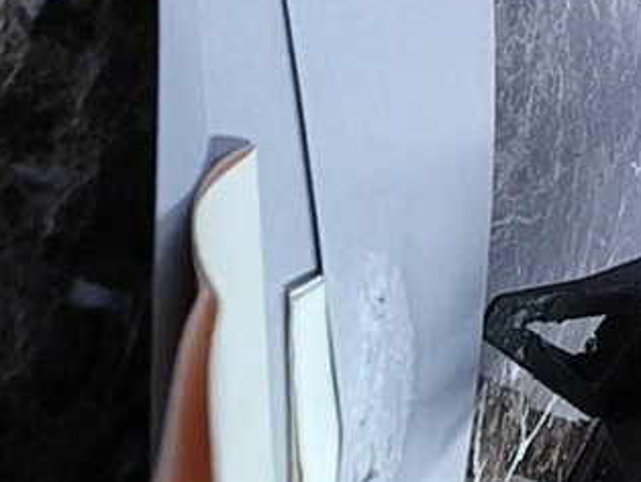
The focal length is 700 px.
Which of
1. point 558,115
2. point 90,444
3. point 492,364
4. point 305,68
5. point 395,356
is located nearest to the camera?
point 90,444

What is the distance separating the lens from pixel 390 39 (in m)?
0.137

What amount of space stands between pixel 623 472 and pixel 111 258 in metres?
0.198

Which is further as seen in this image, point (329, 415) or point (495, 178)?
point (495, 178)

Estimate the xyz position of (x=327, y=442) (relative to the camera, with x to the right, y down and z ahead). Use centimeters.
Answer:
(0.2, 4.1, 13.9)

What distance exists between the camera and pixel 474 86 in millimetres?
177

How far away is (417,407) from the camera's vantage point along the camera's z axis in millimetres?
179

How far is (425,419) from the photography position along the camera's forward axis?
0.610 ft

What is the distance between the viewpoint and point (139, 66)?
0.085m

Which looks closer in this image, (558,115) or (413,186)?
(413,186)

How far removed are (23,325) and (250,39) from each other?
0.174ft

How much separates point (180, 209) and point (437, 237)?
89 millimetres

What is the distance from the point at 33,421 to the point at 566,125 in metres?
0.247

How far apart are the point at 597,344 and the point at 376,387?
0.392 ft

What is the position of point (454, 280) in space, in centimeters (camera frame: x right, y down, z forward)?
(3.6, 1.0, 18.4)

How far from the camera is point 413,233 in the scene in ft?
0.516

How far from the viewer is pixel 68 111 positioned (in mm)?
77

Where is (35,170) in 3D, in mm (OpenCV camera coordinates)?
(-32, -8, 74)

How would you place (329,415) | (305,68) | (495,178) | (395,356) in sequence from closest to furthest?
(305,68) < (329,415) < (395,356) < (495,178)

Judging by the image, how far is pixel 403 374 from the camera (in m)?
0.166

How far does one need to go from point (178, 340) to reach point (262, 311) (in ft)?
0.055

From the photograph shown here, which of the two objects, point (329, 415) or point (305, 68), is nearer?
point (305, 68)

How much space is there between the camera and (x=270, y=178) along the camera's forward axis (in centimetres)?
11.0
